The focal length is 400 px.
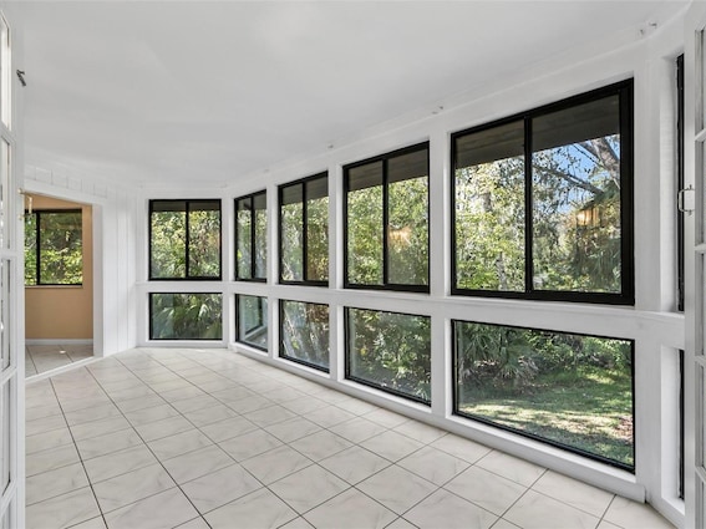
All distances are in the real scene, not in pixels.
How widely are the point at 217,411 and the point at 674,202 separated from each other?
12.8ft

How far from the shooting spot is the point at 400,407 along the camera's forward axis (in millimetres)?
3662

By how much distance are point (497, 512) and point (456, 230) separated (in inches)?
78.3

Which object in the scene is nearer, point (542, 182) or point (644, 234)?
point (644, 234)

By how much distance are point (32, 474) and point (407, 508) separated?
8.06ft

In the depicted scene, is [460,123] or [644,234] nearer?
[644,234]

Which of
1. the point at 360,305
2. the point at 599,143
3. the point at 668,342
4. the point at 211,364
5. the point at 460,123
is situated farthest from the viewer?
the point at 211,364

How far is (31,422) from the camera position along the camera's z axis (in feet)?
11.8

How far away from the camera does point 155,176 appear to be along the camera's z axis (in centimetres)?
587

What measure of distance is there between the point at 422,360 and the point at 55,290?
673 centimetres

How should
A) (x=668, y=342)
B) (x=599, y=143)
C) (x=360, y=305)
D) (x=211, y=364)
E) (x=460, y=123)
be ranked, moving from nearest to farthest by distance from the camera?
(x=668, y=342), (x=599, y=143), (x=460, y=123), (x=360, y=305), (x=211, y=364)

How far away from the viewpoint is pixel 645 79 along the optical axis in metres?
2.17

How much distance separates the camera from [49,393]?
14.5 feet

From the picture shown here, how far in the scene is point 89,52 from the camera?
8.00ft

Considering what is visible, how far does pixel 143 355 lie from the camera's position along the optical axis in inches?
240

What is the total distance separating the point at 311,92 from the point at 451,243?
1.62m

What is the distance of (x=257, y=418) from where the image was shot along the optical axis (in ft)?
11.9

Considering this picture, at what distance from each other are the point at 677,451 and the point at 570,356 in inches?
29.1

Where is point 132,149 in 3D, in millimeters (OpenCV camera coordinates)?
(-2475, -1290, 4540)

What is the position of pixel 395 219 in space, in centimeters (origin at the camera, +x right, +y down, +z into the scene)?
(42, -44, 386)

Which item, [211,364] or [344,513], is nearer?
[344,513]

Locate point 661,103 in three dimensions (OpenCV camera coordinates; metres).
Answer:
(1.69, -0.88, 2.11)

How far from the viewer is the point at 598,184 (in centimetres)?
250
